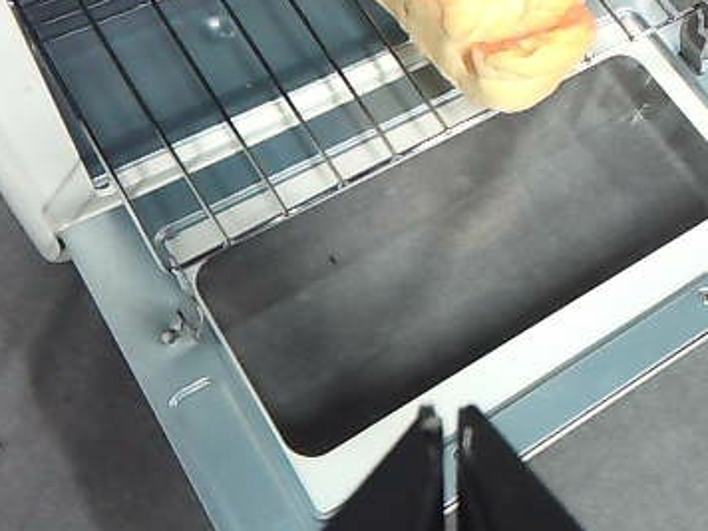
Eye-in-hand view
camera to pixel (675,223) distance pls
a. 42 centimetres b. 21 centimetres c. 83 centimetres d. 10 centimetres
a
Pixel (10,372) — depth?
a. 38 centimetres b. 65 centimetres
a
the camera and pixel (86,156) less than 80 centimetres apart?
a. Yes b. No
a
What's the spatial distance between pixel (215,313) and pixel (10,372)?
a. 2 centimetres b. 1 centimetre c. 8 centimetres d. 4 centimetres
c
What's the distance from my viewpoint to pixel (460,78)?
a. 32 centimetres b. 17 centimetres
a
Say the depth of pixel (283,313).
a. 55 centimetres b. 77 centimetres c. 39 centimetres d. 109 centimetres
c
